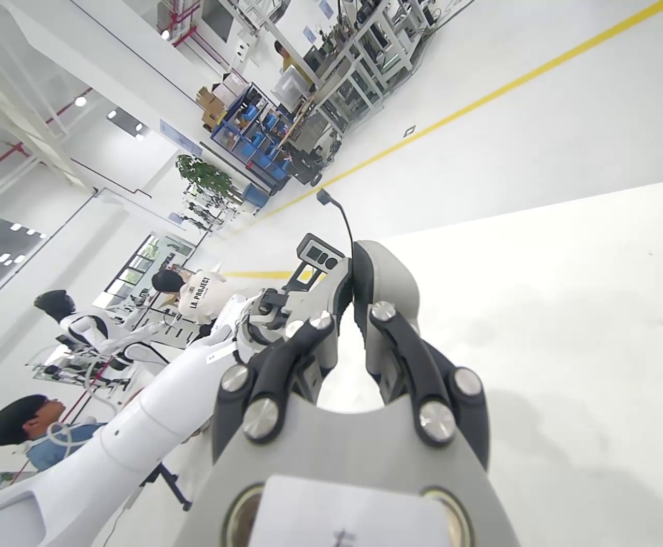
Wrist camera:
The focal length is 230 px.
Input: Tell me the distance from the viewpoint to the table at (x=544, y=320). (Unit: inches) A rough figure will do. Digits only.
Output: 12
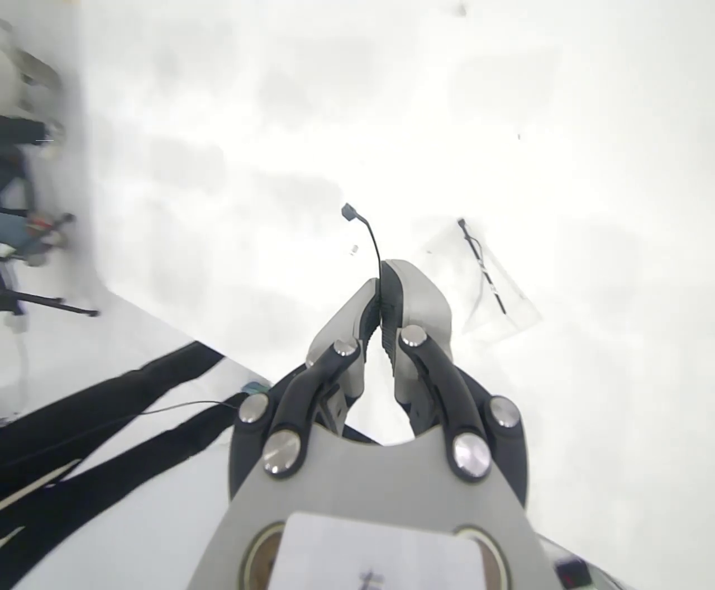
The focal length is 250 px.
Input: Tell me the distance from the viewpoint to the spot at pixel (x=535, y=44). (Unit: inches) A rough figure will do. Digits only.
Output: 7
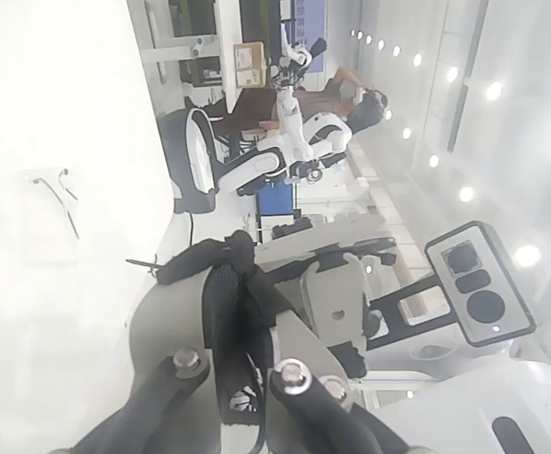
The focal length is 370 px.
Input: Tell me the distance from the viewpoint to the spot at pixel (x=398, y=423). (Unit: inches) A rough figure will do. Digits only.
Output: 17
